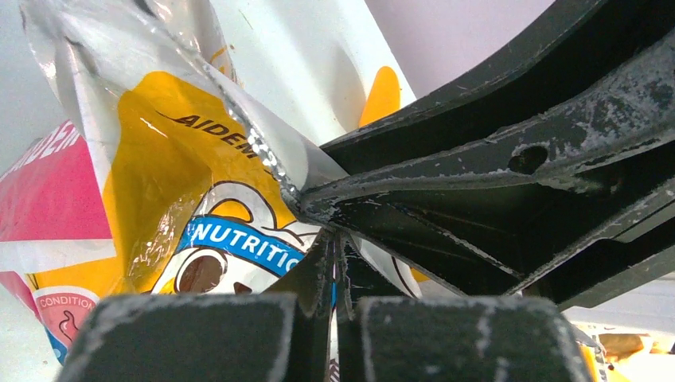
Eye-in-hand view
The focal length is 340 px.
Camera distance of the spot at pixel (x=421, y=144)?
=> 134 millimetres
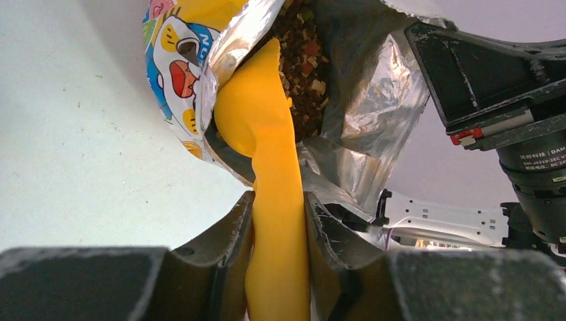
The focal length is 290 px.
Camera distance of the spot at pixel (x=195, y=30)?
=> 199 millimetres
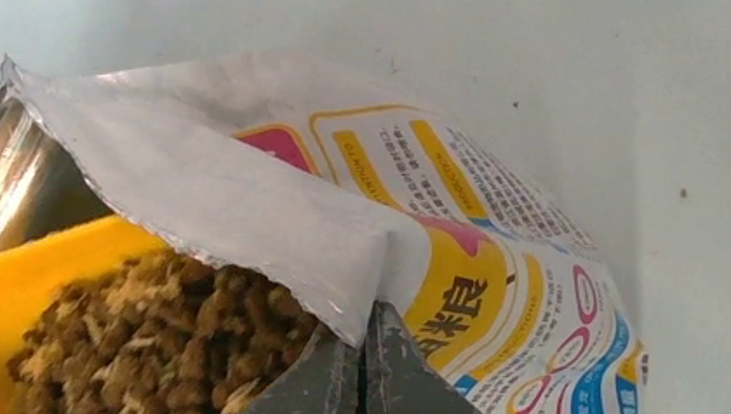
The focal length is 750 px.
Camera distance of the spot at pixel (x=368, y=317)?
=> 132 millimetres
